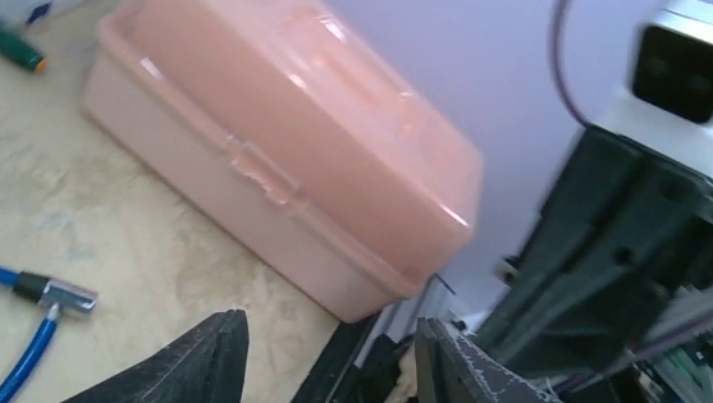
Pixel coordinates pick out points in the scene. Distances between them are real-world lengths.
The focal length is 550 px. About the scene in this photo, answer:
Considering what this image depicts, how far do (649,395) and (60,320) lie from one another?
91.5cm

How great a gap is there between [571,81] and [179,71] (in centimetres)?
45.7

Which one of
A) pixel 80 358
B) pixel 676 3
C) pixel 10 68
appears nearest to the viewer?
pixel 676 3

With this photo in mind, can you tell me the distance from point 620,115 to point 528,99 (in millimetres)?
475

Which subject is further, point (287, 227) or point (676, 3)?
point (287, 227)

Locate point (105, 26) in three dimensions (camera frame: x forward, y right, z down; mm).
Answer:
(528, -236, -165)

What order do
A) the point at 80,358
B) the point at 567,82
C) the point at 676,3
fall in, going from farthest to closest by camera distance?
the point at 567,82
the point at 80,358
the point at 676,3

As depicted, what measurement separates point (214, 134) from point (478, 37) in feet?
1.170

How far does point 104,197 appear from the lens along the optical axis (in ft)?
1.818

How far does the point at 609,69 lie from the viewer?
66.2 centimetres

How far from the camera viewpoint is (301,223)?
0.576m

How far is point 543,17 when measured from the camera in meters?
0.663

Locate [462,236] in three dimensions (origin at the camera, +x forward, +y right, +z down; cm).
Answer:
(55.8, 10.8, 3.6)

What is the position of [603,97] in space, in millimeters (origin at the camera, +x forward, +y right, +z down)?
(676, 301, -126)

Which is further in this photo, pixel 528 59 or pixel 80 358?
pixel 528 59

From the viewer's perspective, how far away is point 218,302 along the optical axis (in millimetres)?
567

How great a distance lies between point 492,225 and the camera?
2.601ft

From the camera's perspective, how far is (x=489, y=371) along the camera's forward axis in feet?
0.321

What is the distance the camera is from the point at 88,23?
0.696 metres

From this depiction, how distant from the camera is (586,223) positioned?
0.755 feet

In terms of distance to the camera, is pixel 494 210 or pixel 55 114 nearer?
pixel 55 114

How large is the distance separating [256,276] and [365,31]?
0.355 meters

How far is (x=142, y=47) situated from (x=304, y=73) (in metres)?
0.153
